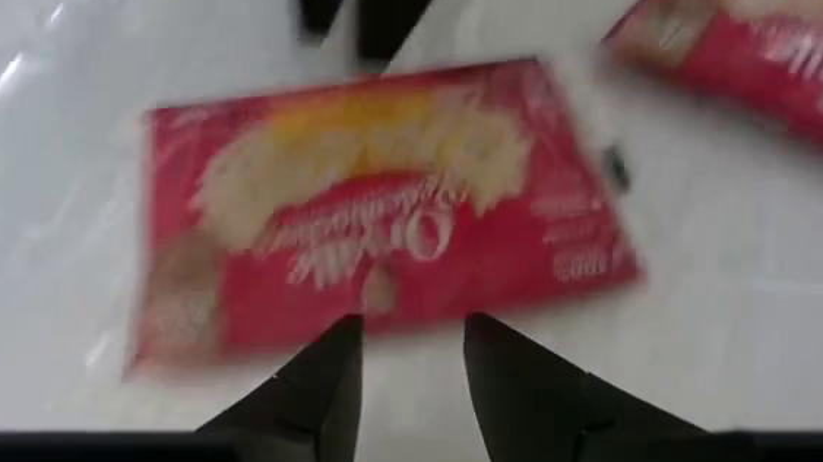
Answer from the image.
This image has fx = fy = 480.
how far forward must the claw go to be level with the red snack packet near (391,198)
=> about 2.6 inches
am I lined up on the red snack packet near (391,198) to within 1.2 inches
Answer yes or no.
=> yes
